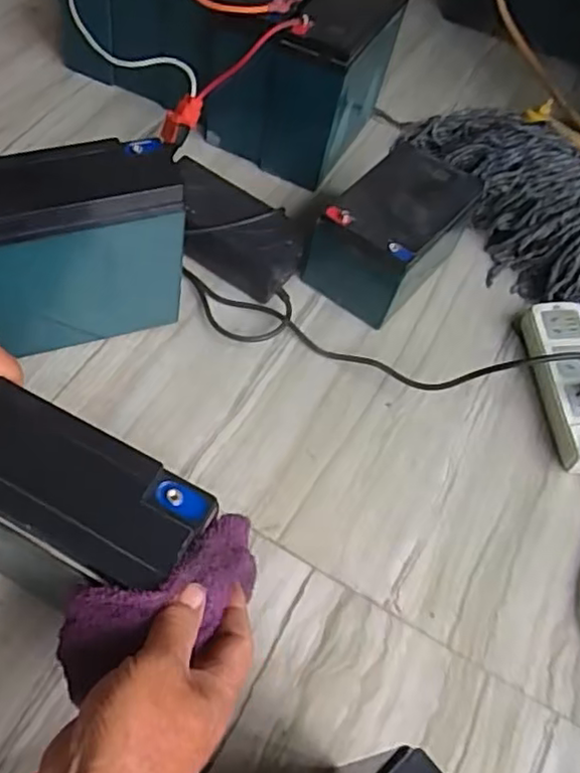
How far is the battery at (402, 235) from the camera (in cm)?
68.3
